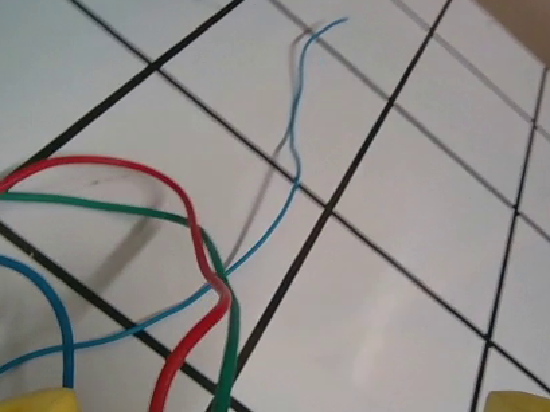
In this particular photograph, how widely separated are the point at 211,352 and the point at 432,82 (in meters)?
0.239

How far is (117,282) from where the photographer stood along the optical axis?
0.179 metres

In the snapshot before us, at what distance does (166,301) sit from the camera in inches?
7.22

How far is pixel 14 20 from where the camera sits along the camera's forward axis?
0.688 feet

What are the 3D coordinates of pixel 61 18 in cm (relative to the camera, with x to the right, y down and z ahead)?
(-8.9, -7.8, 22.2)

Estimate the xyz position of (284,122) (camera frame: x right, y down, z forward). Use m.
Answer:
(0.004, -0.040, 0.257)

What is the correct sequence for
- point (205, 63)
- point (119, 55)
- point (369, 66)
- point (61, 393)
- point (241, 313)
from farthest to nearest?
1. point (369, 66)
2. point (205, 63)
3. point (119, 55)
4. point (241, 313)
5. point (61, 393)

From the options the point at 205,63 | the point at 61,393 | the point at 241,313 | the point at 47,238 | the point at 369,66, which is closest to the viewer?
the point at 61,393

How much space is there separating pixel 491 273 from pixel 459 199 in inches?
1.74

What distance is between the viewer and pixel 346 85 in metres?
0.296

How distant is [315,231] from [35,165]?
11.4 centimetres

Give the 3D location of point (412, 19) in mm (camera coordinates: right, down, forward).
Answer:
(95, -129, 370)

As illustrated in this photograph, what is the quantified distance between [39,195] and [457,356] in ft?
0.610

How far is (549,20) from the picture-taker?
0.471 metres

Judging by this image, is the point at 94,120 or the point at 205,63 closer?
the point at 94,120

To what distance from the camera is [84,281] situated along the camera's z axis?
0.173 metres

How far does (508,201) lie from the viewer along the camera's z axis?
318 millimetres

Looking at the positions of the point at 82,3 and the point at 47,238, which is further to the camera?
the point at 82,3

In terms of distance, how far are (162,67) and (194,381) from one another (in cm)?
13.6

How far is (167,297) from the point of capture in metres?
0.185

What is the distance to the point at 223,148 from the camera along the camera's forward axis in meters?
0.230

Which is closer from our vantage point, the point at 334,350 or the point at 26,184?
the point at 26,184

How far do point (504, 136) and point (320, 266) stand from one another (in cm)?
20.0
